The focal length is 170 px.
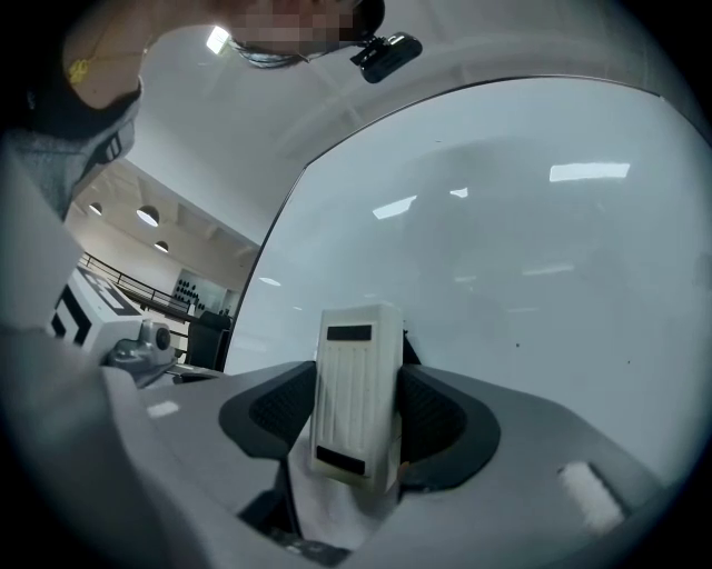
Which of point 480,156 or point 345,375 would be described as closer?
point 345,375

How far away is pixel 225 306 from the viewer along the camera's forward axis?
238.32 inches

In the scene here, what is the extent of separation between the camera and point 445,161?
17.3 cm

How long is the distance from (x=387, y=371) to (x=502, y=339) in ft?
0.274

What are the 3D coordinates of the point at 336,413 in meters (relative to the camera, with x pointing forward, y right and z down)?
(0.080, -0.012, 0.075)

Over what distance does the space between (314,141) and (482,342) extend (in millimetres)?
2884

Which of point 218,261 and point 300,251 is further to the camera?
point 218,261

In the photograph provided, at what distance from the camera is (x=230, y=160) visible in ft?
5.456

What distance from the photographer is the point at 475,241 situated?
0.414ft

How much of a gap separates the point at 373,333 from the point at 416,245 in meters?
0.108

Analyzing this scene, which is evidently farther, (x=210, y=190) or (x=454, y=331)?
(x=210, y=190)

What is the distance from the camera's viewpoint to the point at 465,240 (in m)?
0.132

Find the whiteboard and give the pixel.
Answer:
(523,256)

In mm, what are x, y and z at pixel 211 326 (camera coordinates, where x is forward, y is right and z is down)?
(1393, -1513, 462)

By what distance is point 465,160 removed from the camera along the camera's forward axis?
6.15 inches

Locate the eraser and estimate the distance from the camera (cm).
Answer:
[353,389], 8.2 cm

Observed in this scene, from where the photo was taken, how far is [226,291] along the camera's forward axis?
6099 millimetres

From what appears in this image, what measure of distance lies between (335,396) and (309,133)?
9.344 ft

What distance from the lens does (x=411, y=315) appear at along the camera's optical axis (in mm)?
139
